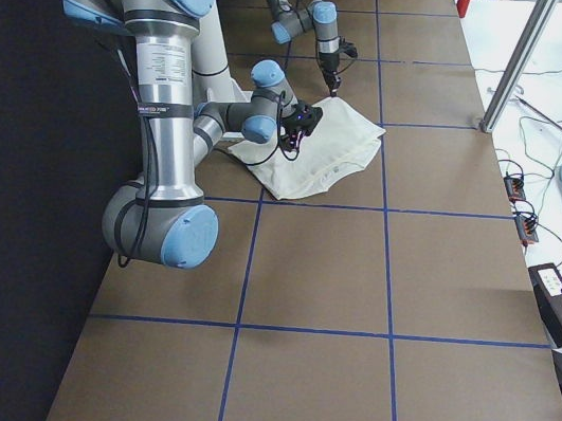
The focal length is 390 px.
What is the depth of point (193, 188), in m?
0.686
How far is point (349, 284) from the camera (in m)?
1.088
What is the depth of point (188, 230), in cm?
65.7
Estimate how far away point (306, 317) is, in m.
1.030
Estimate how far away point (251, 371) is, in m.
0.956
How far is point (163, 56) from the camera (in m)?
0.616
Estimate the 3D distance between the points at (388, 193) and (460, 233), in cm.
25.3
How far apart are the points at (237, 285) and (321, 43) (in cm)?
88.5
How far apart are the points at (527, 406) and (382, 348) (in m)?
0.350
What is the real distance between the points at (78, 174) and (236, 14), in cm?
126.4
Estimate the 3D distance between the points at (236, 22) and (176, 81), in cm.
142.4
